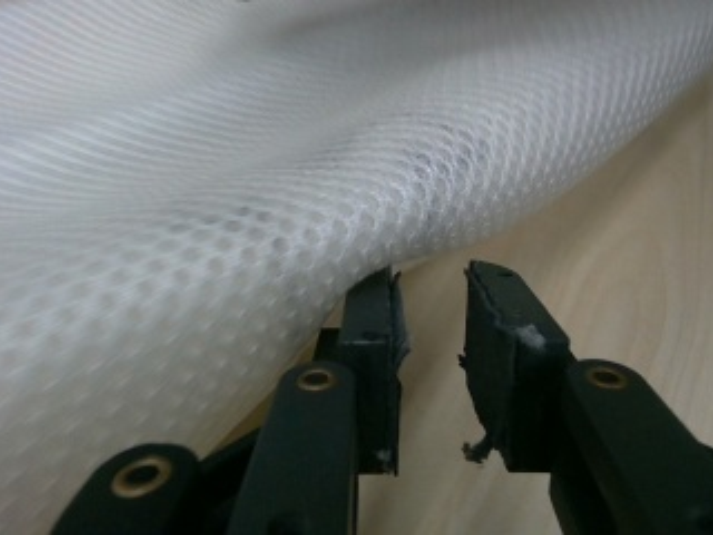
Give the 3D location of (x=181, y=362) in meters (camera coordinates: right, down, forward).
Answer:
(-0.032, 0.017, 0.091)

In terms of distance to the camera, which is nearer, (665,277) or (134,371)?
(134,371)

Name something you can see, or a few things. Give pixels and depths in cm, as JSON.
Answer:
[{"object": "raised cloth", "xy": [257, 188], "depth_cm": 11.2}]

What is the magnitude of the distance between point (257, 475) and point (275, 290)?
0.153 feet

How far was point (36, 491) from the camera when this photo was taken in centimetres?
8.4

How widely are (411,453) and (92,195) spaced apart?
0.12 m

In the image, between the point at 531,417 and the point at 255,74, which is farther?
the point at 255,74

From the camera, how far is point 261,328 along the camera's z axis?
9.6cm

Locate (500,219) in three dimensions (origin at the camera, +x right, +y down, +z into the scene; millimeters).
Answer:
(35, -12, 116)

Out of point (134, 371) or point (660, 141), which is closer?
point (134, 371)

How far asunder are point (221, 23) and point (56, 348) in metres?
0.15

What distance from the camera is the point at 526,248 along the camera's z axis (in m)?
0.14

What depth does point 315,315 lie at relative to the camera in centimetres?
9.9

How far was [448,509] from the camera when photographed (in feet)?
0.36

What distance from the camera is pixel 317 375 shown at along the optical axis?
70 mm

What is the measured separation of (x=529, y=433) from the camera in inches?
2.78

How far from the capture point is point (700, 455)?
5.0cm
